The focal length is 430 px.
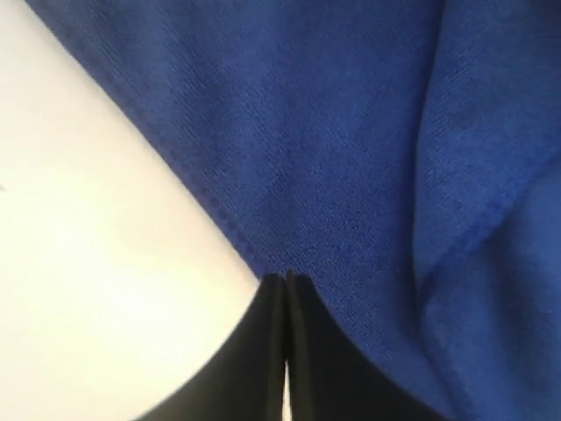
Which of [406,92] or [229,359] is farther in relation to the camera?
[406,92]

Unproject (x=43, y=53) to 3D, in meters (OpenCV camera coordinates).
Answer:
(-0.083, -0.048, 0.154)

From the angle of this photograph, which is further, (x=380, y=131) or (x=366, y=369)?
(x=380, y=131)

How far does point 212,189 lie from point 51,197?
6.2 centimetres

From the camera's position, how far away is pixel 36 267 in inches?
6.56

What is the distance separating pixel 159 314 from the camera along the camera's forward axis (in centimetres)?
17.1

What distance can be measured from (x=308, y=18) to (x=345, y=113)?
0.034 metres

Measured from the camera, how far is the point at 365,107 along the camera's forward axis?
154mm

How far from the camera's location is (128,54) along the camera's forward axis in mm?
146

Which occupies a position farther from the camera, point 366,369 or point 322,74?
point 322,74

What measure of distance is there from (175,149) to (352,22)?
0.075 meters

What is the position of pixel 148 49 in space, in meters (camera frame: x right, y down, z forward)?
(-0.043, -0.047, 0.145)

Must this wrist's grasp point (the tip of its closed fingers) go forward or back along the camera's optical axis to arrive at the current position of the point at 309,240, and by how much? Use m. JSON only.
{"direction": "forward", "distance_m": 0.036}

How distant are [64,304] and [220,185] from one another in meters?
0.079

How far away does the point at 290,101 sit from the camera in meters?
0.150

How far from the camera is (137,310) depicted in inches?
6.71

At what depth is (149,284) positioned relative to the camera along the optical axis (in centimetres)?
16.9

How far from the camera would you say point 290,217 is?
0.155 metres

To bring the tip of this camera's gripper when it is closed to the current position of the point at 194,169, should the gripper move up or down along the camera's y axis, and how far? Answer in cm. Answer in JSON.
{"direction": "up", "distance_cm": 3.9}

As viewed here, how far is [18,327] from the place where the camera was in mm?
170

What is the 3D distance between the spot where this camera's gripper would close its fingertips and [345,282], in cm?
4.5

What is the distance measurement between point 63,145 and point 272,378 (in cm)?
12.8

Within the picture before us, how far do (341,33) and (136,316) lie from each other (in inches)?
5.15

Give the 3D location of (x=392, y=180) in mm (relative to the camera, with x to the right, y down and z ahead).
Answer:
(41, -4, 157)

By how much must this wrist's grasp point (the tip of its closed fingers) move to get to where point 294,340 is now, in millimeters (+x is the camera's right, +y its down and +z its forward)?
(1, -3, -35)
